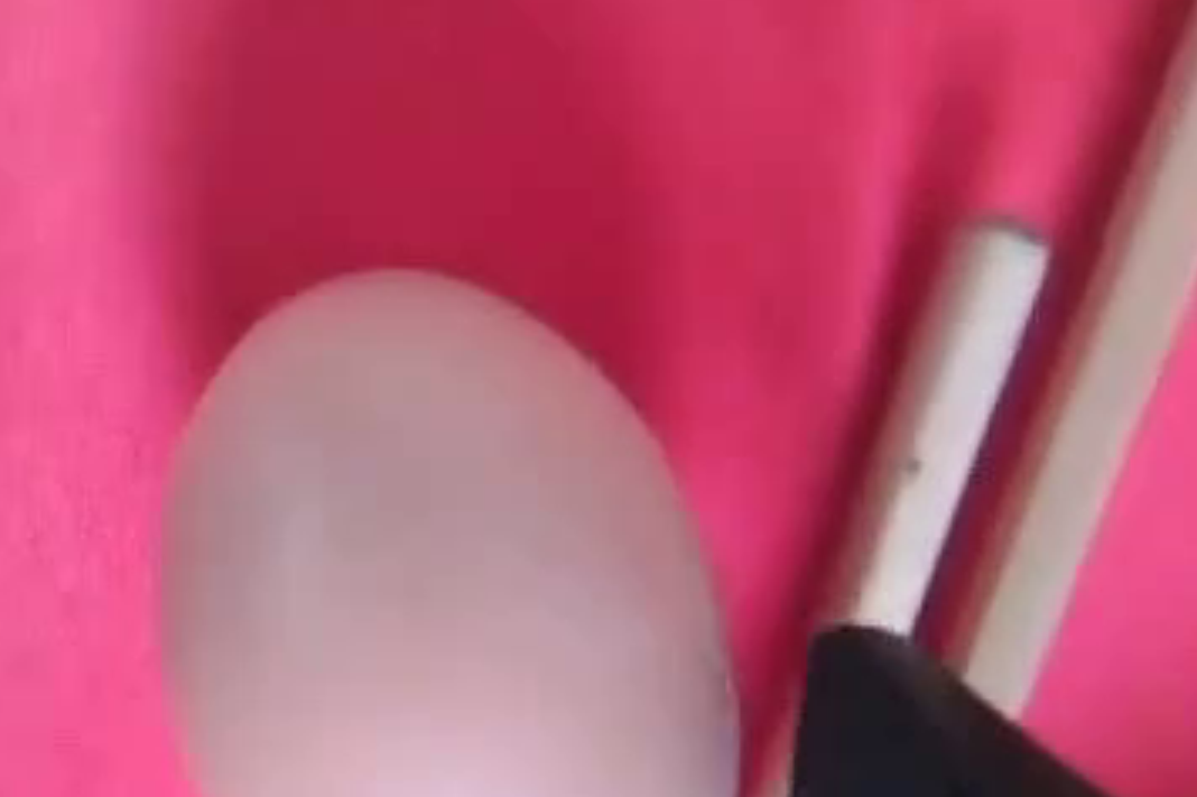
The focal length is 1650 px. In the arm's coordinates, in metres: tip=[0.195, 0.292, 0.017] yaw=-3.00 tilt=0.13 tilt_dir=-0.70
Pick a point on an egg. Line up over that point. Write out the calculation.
Egg: at (442, 654)
Where the gripper would land: (389, 749)
Error right in the image ≈ 0.004 m
Error up in the image ≈ 0.012 m
Image right, in the arm's axes = (cos(yaw), sin(yaw)) = (cos(-3.00), sin(-3.00)) = (-0.990, -0.141)
Image up, in the arm's axes = (-sin(yaw), cos(yaw)) = (0.141, -0.990)
Move = error right × image right + error up × image up = 0.004 × (-0.990, -0.141) + 0.012 × (0.141, -0.990) = (-0.002, -0.012) m
Target = tip + move = (0.195, 0.292) + (-0.002, -0.012) = (0.193, 0.280) m
Length of the move = √((-0.002)² + (-0.012)²) = 0.012 m
Lined up to begin with (within 0.02 m)? 0.012 < 0.02, so yes
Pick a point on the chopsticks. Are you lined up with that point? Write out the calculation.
Chopsticks: at (1188, 213)
Where the gripper would land: (389, 749)
Error right in the image ≈ 0.061 m
Error up in the image ≈ 0.037 m
Image right, in the arm's axes = (cos(yaw), sin(yaw)) = (cos(-3.00), sin(-3.00)) = (-0.990, -0.141)
Image up, in the arm's axes = (-sin(yaw), cos(yaw)) = (0.141, -0.990)
Move = error right × image right + error up × image up = 0.061 × (-0.990, -0.141) + 0.037 × (0.141, -0.990) = (-0.055, -0.045) m
Target = tip + move = (0.195, 0.292) + (-0.055, -0.045) = (0.140, 0.247) m
Length of the move = √((-0.055)² + (-0.045)²) = 0.071 m
Lined up (within 0.02 m)? 0.071 ≥ 0.02, so no
